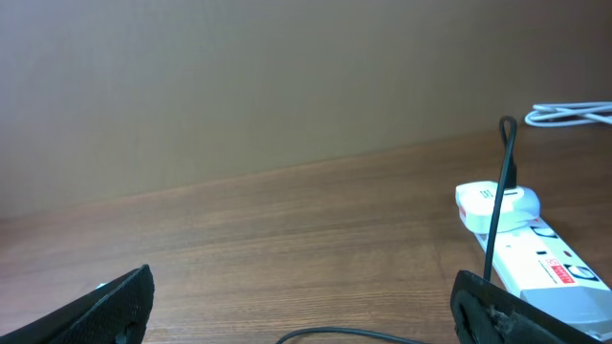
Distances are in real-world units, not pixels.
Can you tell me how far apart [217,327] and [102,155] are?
53.7 centimetres

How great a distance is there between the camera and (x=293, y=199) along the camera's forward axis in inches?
20.56

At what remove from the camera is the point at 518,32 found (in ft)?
1.674

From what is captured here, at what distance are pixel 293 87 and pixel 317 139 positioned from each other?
0.112 metres

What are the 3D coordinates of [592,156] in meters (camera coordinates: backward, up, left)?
(-0.434, 0.021, -0.409)

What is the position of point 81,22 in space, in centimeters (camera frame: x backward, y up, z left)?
(-55.9, 27.1, 40.3)

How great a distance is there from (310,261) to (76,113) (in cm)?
59.4

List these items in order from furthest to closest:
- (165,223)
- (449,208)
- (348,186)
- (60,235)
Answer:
(60,235), (165,223), (348,186), (449,208)

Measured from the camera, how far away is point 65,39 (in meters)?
0.575

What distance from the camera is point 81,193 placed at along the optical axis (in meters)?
0.725

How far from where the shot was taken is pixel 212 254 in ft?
1.428

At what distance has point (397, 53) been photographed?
1.771ft

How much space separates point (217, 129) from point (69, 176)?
0.386 m

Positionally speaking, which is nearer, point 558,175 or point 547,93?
point 558,175

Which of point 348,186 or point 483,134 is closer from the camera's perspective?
point 348,186

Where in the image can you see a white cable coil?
[574,113]

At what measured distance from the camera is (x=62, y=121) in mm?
650

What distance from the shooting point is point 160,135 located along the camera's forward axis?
64.4 centimetres
